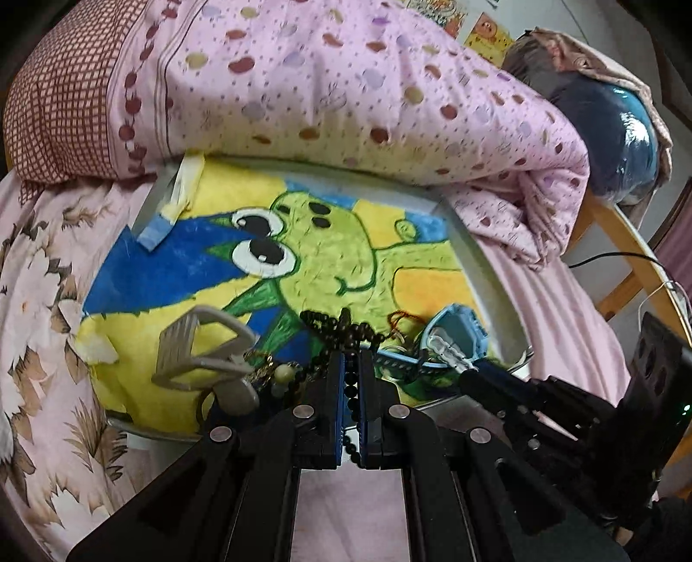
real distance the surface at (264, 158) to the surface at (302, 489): 283 mm
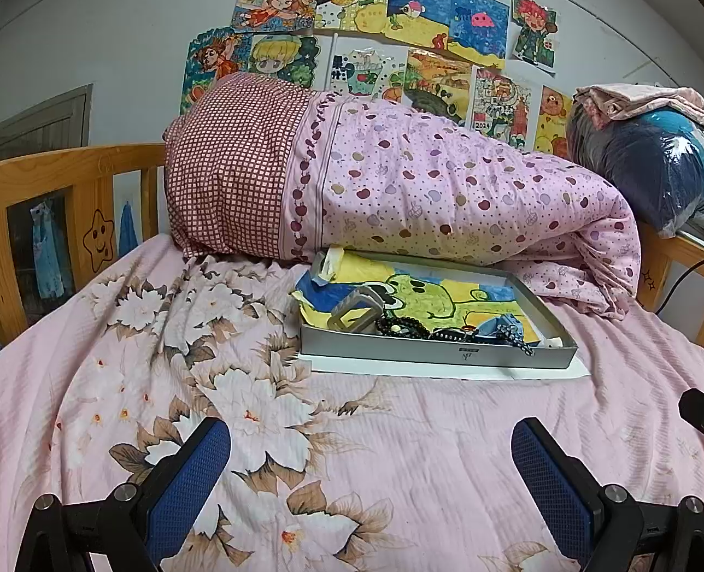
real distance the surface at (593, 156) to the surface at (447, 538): 920 mm
